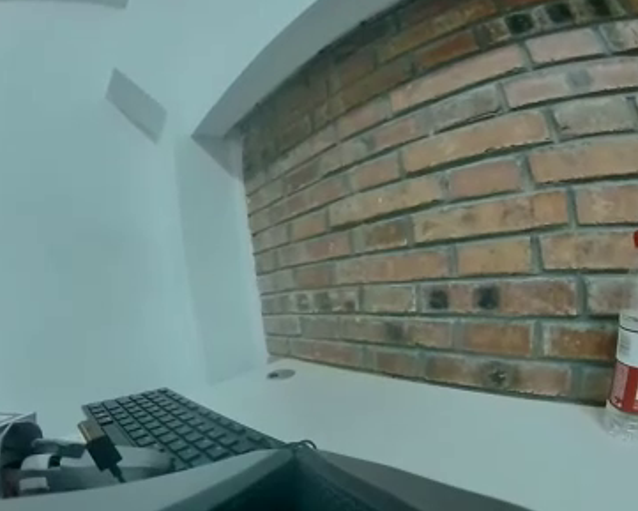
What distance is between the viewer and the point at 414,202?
476 mm

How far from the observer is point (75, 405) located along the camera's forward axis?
504 millimetres

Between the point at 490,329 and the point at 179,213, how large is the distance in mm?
779

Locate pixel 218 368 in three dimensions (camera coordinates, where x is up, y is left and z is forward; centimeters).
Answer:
(-31.7, 29.2, 68.4)

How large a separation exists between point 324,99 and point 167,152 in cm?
48.9

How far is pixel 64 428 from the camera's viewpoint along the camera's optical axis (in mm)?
462

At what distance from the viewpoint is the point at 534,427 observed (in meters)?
0.252

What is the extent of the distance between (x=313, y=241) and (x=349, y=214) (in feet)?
0.375

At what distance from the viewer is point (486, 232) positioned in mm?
391

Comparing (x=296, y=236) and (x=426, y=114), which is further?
(x=296, y=236)

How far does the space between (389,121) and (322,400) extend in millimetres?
538

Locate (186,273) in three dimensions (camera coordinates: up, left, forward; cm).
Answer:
(-3.7, 36.4, 69.0)

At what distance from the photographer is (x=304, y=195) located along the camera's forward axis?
0.663m

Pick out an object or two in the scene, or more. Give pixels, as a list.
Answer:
- keyboard (175, 427)
- brick wall (531, 163)

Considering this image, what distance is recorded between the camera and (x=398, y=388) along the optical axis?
0.437 m

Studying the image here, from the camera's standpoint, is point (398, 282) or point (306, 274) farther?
point (306, 274)

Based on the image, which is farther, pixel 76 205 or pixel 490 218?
pixel 76 205

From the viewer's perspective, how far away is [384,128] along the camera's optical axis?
20.36 inches
